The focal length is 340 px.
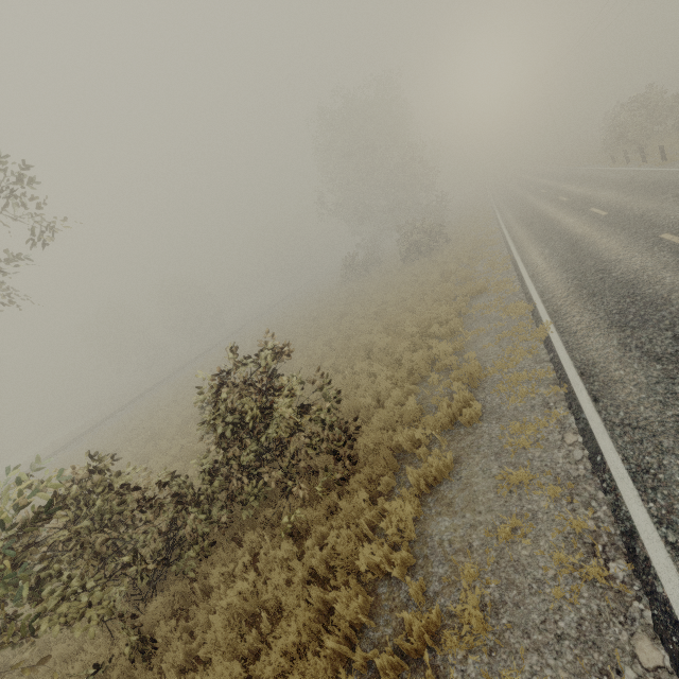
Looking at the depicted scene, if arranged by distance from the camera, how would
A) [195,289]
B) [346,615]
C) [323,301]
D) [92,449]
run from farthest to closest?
[195,289] > [323,301] > [92,449] > [346,615]

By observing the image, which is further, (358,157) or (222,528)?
(358,157)

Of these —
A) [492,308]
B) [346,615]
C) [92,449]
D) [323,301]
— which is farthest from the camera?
[323,301]

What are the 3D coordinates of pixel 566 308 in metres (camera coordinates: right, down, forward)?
(6.14, -0.85, 9.20)

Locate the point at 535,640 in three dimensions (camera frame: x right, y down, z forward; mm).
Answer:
(2095, 3218, 3633)

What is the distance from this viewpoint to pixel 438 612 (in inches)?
166

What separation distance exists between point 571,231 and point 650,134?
17.7 meters

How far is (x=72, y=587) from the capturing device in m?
5.11

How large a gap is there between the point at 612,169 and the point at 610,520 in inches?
1075

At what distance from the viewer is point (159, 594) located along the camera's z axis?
23.5 ft

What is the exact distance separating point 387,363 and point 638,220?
10239 mm

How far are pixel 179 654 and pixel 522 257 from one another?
1694 cm

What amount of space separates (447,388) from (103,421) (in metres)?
34.1

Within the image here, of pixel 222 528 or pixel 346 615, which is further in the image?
pixel 222 528

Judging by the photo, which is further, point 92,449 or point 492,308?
point 92,449

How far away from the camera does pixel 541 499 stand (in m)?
4.98

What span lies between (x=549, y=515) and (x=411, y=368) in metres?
6.51

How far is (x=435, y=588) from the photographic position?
15.1ft

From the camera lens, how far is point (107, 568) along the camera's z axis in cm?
716

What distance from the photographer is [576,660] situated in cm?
335

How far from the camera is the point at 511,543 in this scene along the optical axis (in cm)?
463

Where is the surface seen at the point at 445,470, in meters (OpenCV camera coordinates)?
(1.86, 2.31, 5.97)
